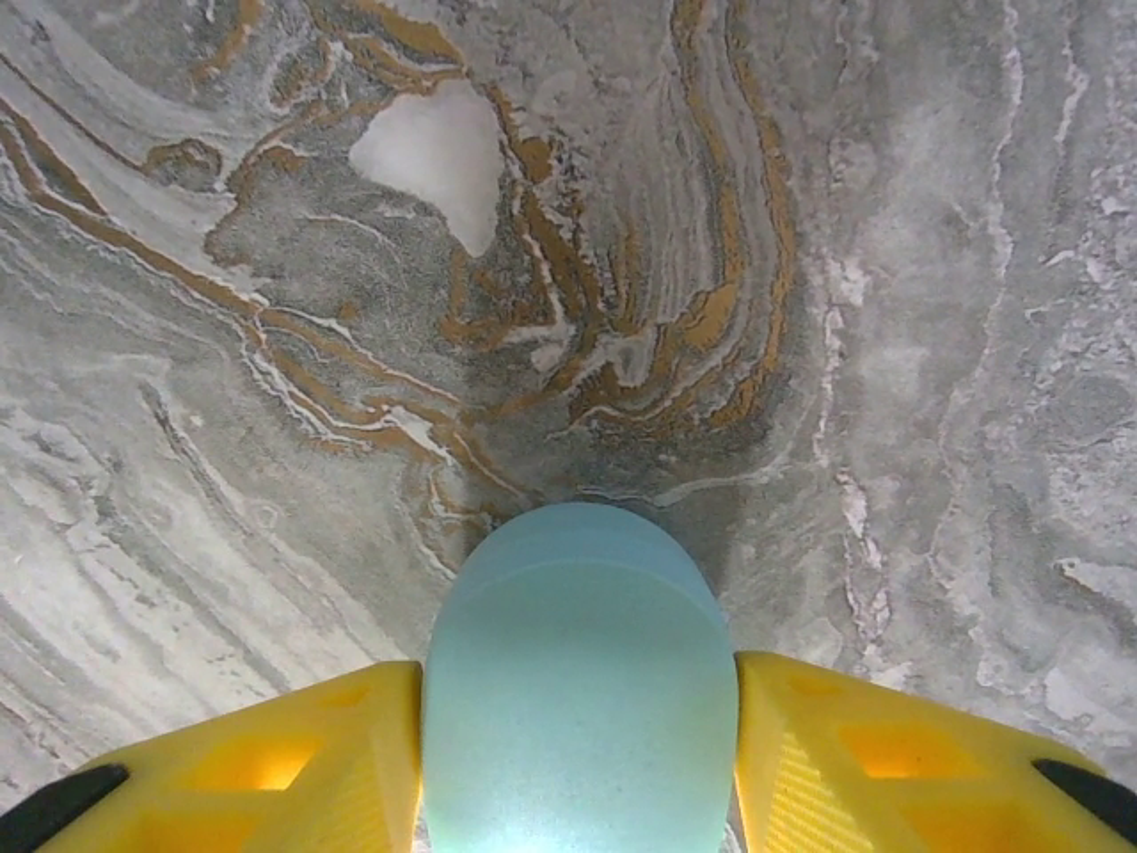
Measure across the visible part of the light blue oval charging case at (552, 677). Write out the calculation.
Actual span ≈ 3.8 cm
Edges: (425, 677), (736, 677)
Span in pixels = 736 − 425 = 311 px
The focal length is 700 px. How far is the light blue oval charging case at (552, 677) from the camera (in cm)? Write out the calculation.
Distance = focal length × actual span / span in pixels = 700 × 3.8 / 311 = 8.6 cm
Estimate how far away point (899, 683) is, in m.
0.112
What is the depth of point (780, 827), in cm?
7.4
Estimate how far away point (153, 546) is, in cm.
10.7
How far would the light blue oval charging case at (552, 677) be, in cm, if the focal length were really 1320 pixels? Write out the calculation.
Distance = focal length × actual span / span in pixels = 1320 × 3.8 / 311 = 16.1 cm
